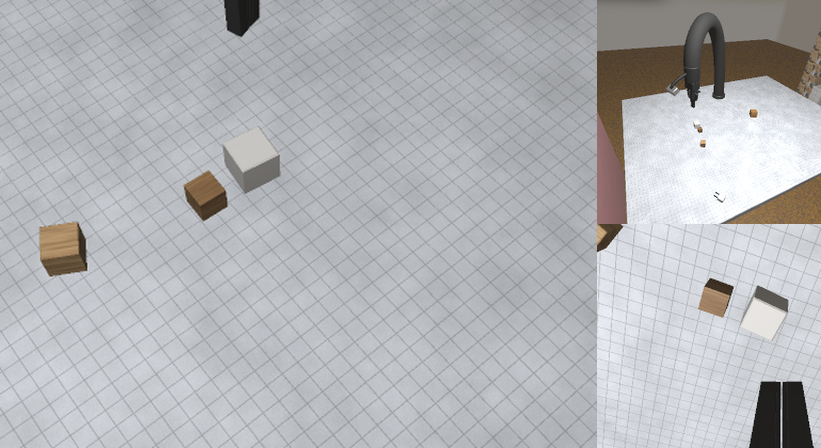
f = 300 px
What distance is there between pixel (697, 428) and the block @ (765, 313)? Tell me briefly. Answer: They're about 17.3 centimetres apart.
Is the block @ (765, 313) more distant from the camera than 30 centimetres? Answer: No
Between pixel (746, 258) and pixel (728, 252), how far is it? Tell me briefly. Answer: 1.5 centimetres
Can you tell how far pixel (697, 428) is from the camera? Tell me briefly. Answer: I'd estimate 34.0 centimetres.
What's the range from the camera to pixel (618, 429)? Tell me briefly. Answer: It's roughly 36.4 centimetres from the lens.
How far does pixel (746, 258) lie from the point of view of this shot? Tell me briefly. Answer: The camera is 23.6 centimetres from pixel (746, 258).
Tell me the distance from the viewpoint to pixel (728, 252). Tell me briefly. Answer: Estimated at 23.7 centimetres.
